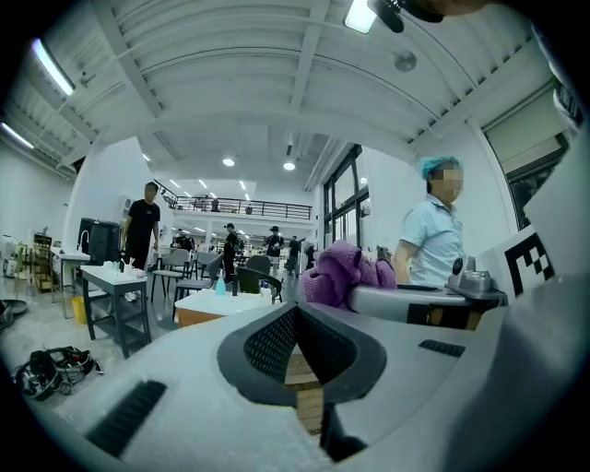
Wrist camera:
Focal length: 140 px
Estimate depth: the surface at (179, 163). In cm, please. Its depth is about 461.4 centimetres.
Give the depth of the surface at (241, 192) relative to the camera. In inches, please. Its depth is about 250.0 inches.
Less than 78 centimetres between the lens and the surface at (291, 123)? No.
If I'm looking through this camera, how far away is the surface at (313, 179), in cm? It's 632.8 centimetres away.
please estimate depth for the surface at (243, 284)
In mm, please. 1339 millimetres, roughly.
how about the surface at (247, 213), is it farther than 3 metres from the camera Yes.
